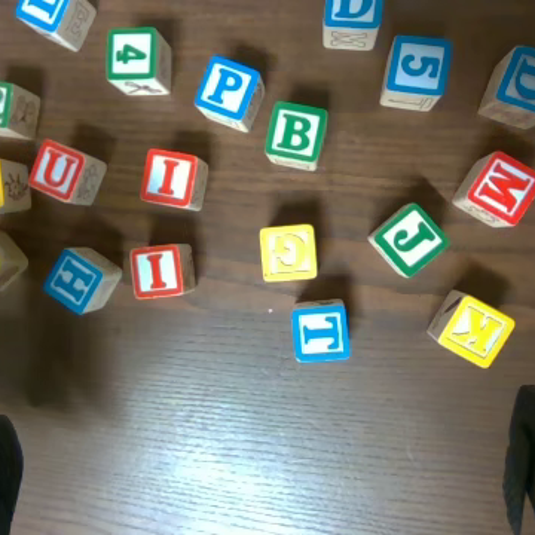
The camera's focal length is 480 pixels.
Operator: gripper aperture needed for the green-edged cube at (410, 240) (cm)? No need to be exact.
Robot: About 3 cm
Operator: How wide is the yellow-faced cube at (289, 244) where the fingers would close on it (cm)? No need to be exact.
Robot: About 3 cm
